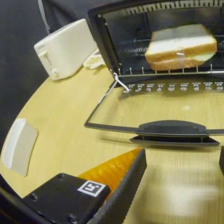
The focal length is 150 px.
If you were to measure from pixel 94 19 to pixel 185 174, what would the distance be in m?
0.30

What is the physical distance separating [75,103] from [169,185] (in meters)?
0.30

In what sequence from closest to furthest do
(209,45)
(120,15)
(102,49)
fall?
(209,45) → (120,15) → (102,49)

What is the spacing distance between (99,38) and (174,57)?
5.77 inches

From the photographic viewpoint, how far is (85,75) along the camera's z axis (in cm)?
47.4

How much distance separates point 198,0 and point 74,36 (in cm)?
41.3

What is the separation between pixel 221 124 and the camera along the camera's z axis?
0.17 meters

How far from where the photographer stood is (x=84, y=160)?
0.25m

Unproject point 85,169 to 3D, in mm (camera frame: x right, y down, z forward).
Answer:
(-55, 108, 236)

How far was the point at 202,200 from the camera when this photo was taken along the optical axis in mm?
126

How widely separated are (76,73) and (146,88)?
31.3cm

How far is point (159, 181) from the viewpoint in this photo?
16.9 centimetres

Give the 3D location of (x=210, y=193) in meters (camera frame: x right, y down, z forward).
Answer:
(0.096, 0.117, 0.127)

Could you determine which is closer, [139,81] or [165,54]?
[165,54]

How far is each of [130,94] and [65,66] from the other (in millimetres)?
294

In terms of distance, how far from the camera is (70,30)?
412mm

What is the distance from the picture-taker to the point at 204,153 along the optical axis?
16.6 cm

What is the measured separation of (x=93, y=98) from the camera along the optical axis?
14.38 inches

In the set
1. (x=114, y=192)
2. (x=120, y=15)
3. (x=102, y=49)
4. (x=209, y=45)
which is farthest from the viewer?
(x=102, y=49)

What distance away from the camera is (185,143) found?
0.17m

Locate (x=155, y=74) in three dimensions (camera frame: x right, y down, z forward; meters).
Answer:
(0.081, -0.082, 0.271)

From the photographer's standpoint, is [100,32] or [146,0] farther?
[100,32]
